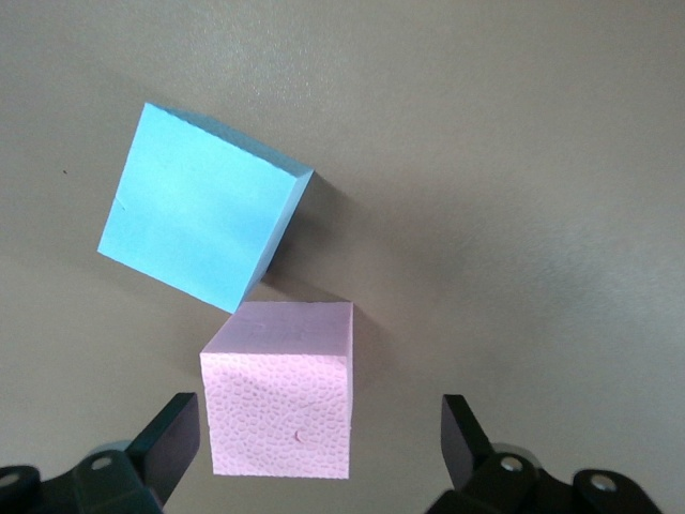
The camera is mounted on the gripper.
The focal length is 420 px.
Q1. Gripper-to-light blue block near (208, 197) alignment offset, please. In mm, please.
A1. 41 mm left, then 87 mm up

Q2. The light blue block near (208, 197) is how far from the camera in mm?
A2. 154 mm

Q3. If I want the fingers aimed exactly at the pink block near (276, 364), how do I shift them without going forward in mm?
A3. 18 mm left, then 20 mm up

